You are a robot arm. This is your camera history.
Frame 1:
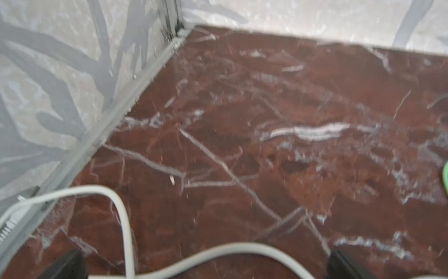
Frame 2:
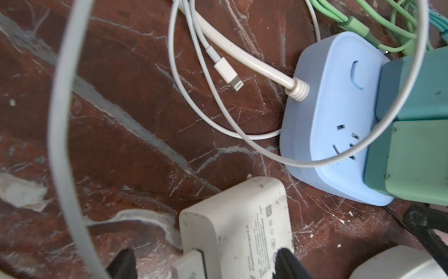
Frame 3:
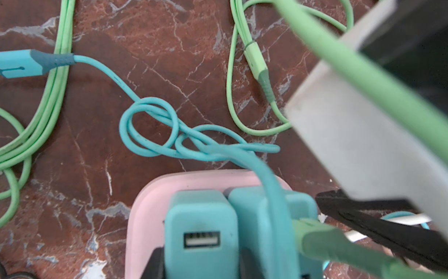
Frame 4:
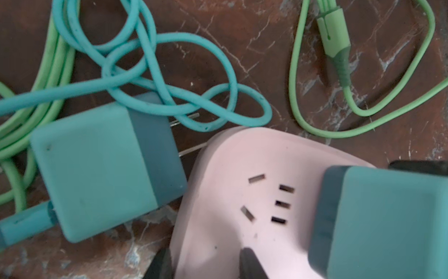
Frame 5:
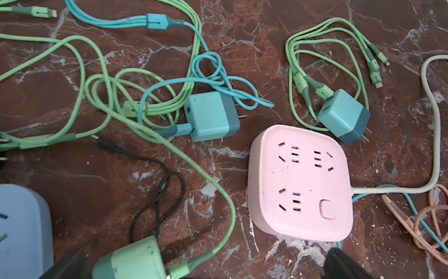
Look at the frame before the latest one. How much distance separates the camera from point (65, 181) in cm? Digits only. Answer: 7.9
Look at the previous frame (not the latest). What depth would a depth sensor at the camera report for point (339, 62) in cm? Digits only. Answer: 14.2
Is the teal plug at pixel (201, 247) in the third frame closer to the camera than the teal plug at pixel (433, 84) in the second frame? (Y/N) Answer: Y
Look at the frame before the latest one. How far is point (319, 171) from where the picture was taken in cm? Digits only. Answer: 11.1
